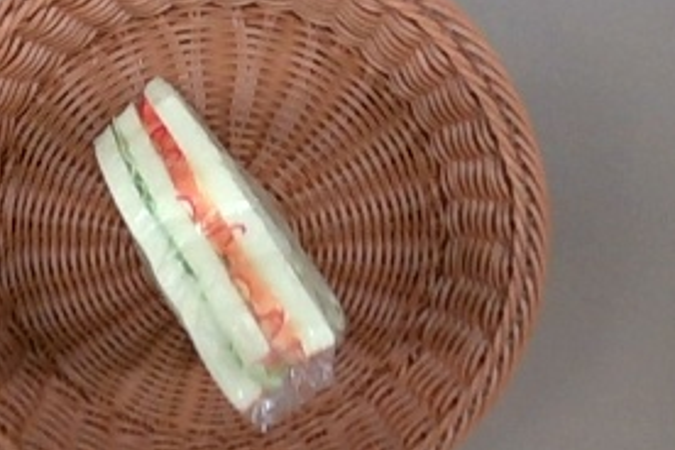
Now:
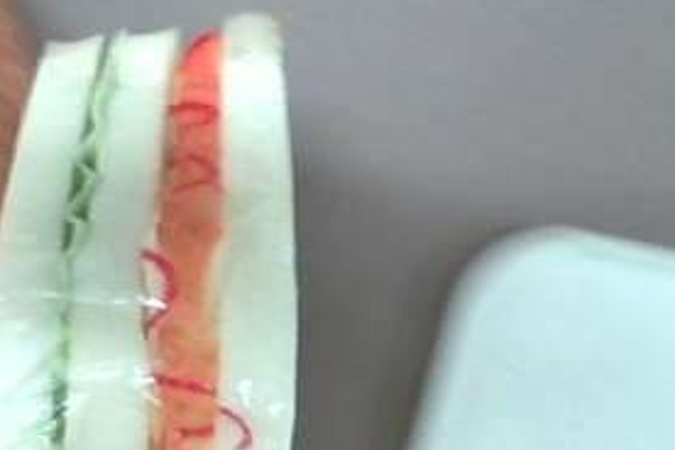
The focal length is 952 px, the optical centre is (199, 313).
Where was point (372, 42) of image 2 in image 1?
out of view
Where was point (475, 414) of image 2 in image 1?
out of view
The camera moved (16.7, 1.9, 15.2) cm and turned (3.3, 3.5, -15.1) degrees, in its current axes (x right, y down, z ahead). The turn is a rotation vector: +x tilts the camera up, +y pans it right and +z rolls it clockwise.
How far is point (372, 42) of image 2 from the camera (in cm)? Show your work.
Match in image 1: out of view, so can't triangulate
Depth by eye ≈ 30.3 cm
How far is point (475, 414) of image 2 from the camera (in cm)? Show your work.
Match in image 1: out of view, so can't triangulate
Depth by eye ≈ 33.6 cm
